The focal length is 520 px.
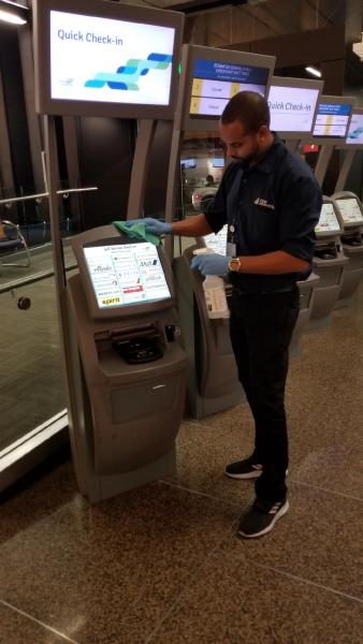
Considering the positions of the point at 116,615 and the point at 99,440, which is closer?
the point at 116,615

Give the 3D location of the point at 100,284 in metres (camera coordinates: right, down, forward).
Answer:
(-0.33, -0.15, 2.07)

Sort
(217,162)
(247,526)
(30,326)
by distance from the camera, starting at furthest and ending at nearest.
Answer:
(217,162), (30,326), (247,526)

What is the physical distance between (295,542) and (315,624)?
0.38 m

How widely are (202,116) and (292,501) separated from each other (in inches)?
78.7

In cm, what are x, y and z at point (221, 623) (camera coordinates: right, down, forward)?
(14, 102, 175)

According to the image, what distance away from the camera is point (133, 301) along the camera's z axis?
2.13 meters

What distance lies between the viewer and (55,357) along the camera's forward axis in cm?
336

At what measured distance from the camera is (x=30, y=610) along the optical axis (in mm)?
1813

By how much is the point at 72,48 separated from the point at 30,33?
848 cm

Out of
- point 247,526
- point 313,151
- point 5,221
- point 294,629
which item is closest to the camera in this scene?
point 294,629

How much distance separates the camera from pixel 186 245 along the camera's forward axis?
3.32m

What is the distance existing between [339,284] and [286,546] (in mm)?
2954

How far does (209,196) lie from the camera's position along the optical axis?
12.9 ft

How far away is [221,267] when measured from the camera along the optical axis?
222 centimetres

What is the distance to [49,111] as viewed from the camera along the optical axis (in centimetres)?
193

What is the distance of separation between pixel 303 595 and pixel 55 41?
218 cm

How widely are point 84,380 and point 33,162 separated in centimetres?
889

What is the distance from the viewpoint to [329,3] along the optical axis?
962 centimetres

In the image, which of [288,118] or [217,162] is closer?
[288,118]

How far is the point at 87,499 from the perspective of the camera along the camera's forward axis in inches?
94.3

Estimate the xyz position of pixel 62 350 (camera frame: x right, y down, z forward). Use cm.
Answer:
(-53, 13, 228)

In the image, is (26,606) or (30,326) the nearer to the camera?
(26,606)
